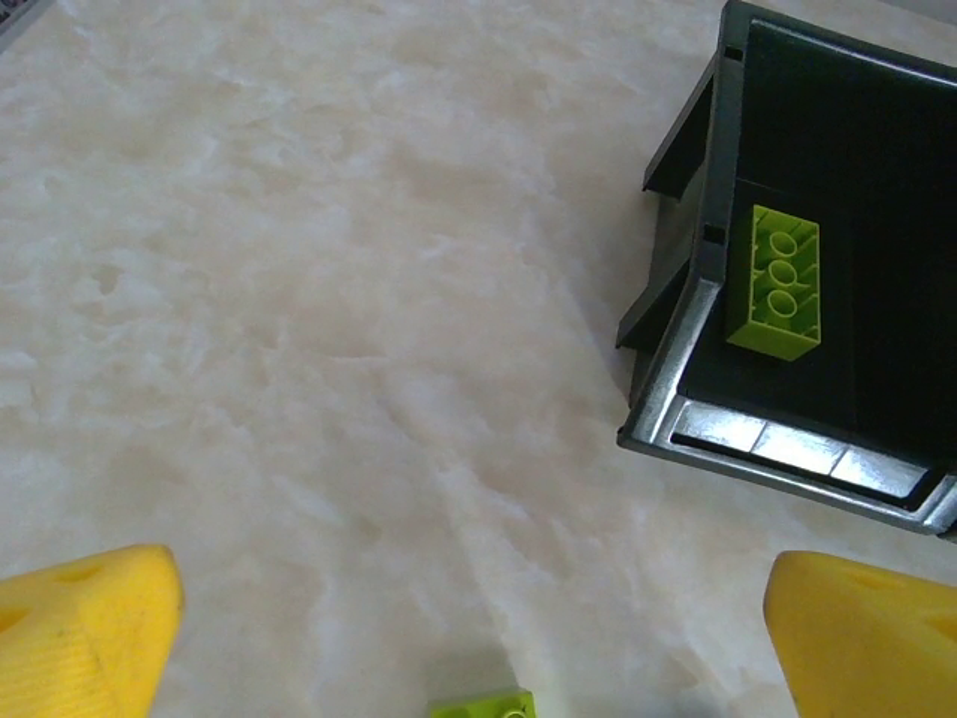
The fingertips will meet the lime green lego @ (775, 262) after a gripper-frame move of 131 mm to the right, 0 mm up and 179 mm forward.
